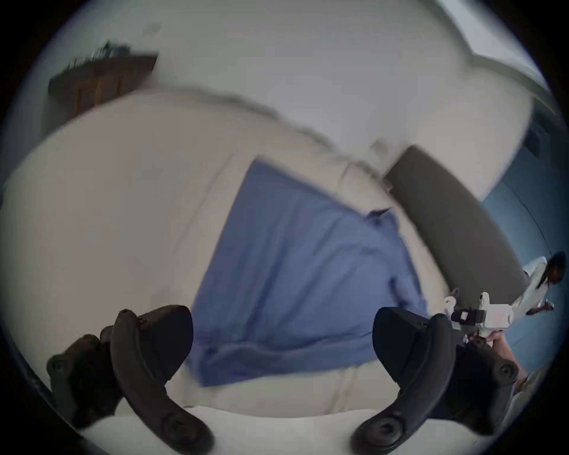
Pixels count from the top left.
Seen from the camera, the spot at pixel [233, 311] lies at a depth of 191 mm.
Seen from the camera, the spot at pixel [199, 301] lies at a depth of 180 mm.
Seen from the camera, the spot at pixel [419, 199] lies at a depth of 1015 mm.
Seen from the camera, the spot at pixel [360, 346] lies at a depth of 225 mm.
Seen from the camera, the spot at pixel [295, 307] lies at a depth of 236 mm.
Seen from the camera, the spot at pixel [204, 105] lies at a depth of 768 mm.
